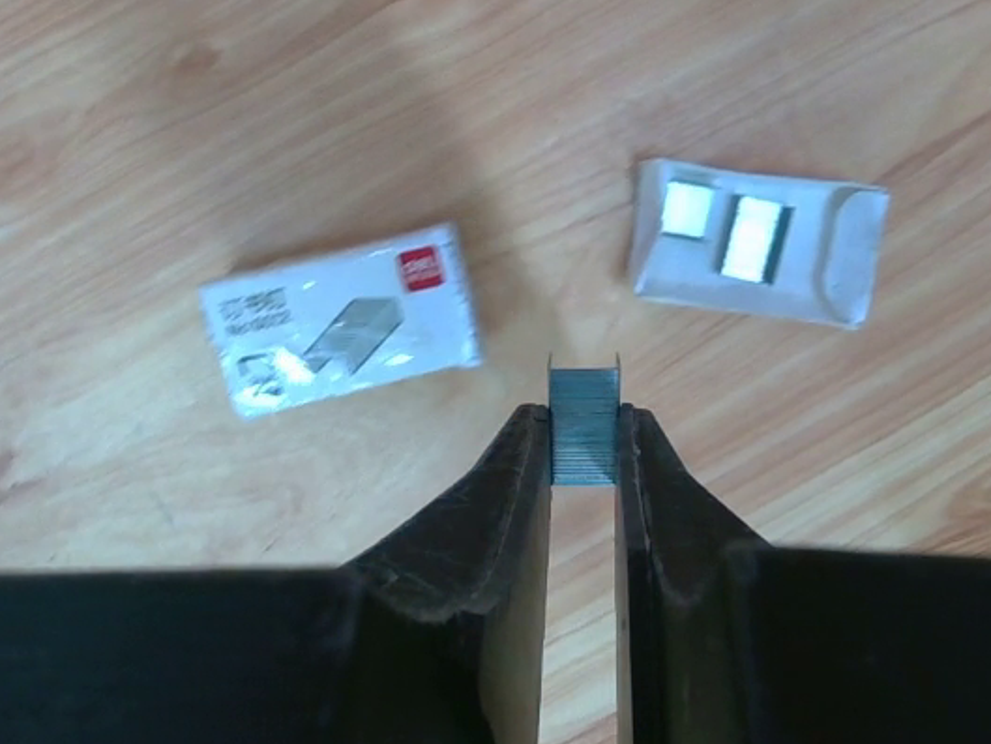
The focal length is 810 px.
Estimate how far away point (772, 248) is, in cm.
17.4
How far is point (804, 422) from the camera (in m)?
0.203
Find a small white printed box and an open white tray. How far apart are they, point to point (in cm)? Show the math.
Small white printed box: pixel (340, 323), depth ≈ 16.8 cm
Open white tray: pixel (757, 240), depth ≈ 17.3 cm
Difference across the image ≈ 9.0 cm
Depth difference = 17.3 - 16.8 = 0.5 cm
Total distance = √(difference across the image² + depth difference²) = √(9.0² + 0.5²) = 9.0 cm
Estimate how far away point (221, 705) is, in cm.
3.1
